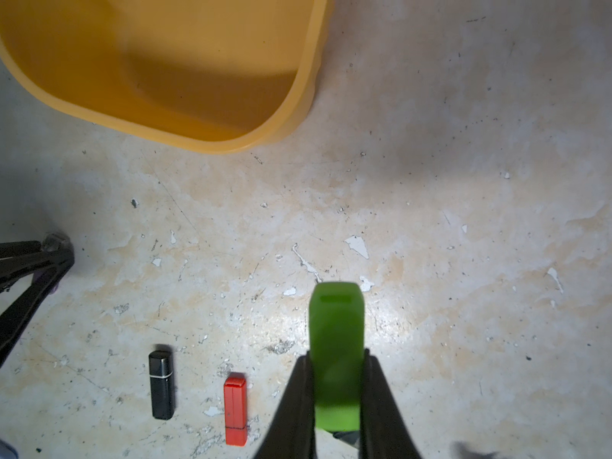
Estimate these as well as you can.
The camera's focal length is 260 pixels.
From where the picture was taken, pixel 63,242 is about 23 centimetres away.
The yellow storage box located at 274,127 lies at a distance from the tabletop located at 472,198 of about 14 centimetres.
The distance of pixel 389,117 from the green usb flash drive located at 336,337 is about 15 centimetres.
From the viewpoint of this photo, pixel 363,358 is 8 centimetres away.
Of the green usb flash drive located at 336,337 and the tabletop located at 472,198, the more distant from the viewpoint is the tabletop.
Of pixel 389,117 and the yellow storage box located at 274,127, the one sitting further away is pixel 389,117.
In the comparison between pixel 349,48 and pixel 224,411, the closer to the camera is pixel 349,48.
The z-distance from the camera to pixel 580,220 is 16 centimetres.
